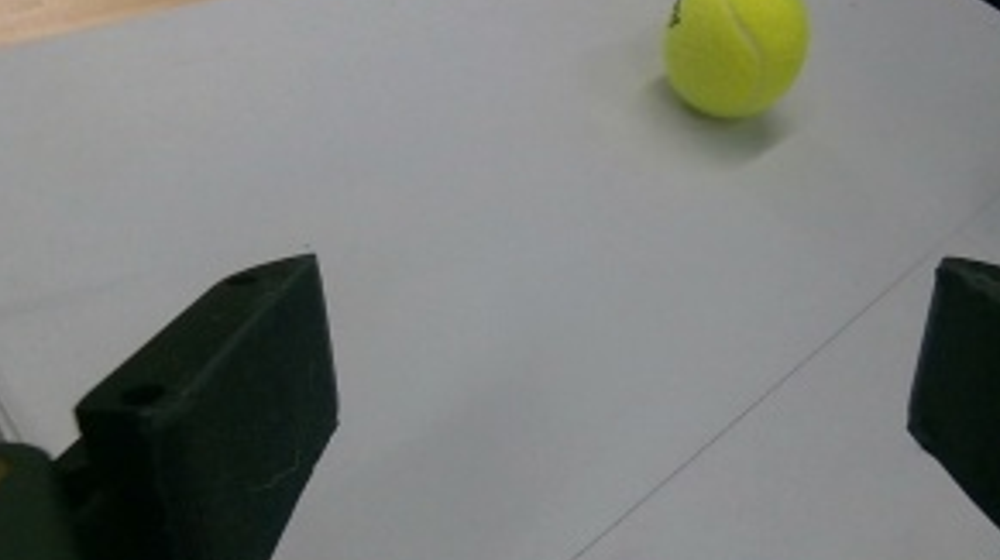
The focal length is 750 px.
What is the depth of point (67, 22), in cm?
34.2
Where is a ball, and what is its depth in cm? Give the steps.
Pixel: (737, 39)
Edges: (664, 41), (809, 41)
Size in pixels = 809 - 664 = 145 px
Real size: about 6.4 cm
Distance from the camera = focal length * real size / size in pixels = 750 * 6.4 / 145 = 33.1 cm
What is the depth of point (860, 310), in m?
0.308
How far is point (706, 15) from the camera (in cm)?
32.3
